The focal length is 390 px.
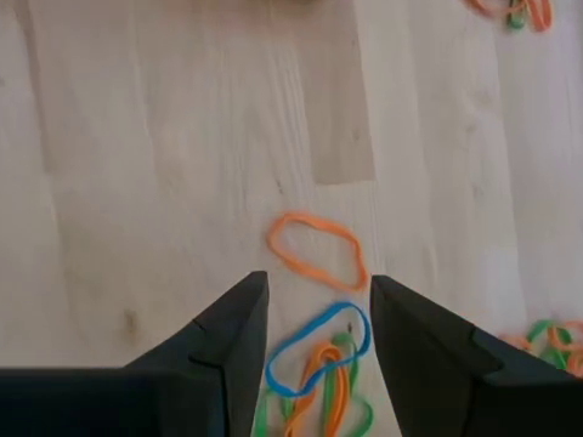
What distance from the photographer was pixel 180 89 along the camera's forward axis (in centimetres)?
20.9

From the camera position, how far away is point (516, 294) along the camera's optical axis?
12.80 inches

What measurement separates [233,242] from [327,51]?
13.7cm

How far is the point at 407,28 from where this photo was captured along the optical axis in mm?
285

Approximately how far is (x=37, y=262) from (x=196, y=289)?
74 millimetres

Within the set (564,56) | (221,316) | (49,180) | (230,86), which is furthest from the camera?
(564,56)

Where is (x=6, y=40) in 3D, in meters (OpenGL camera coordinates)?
(-0.129, 0.080, -0.174)

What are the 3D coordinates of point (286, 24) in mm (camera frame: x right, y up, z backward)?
(-4, 118, -240)

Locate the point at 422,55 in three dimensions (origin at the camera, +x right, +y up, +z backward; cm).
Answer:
(9.6, 12.0, -29.1)

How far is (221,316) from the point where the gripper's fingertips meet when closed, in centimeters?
4.0

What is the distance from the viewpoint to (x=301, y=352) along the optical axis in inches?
9.15

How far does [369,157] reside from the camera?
264 millimetres

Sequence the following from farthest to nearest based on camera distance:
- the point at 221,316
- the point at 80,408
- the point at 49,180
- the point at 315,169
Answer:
the point at 315,169 > the point at 49,180 > the point at 221,316 > the point at 80,408

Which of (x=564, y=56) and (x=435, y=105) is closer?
(x=435, y=105)

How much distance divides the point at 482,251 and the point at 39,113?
0.305 m

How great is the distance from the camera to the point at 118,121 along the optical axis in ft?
0.636

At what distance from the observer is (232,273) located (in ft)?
0.710

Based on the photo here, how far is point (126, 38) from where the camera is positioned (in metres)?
0.198

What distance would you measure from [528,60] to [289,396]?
1.129 feet

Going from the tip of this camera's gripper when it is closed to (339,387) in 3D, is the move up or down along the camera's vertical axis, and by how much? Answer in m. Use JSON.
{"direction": "down", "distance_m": 0.083}

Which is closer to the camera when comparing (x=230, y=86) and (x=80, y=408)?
(x=80, y=408)

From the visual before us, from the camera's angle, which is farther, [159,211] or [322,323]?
[322,323]

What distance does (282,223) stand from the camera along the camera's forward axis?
23.1 cm

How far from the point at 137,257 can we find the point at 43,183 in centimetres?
5.4

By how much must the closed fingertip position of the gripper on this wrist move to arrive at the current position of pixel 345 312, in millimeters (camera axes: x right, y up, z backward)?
(25, -40, -139)

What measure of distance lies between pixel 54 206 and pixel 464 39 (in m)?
0.312

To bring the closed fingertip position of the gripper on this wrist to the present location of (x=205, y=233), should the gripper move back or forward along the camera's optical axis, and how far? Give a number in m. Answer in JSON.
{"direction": "forward", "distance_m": 0.102}
